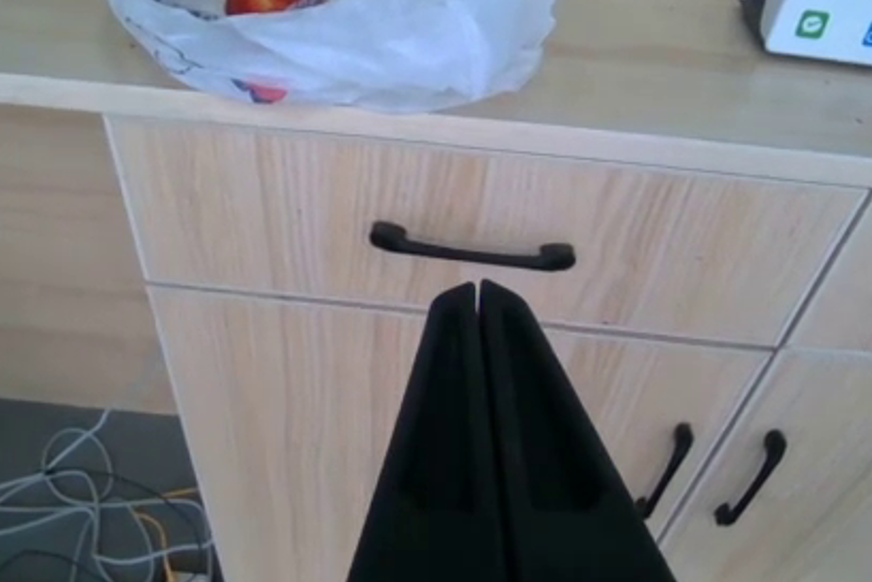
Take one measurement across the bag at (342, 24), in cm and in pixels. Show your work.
Real span ≈ 22.1 cm
Opposite edges: (124, 24), (553, 24)
Span in pixels = 553 − 124 = 429 px
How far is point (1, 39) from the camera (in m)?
0.418
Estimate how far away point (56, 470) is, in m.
1.245
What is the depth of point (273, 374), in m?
0.544
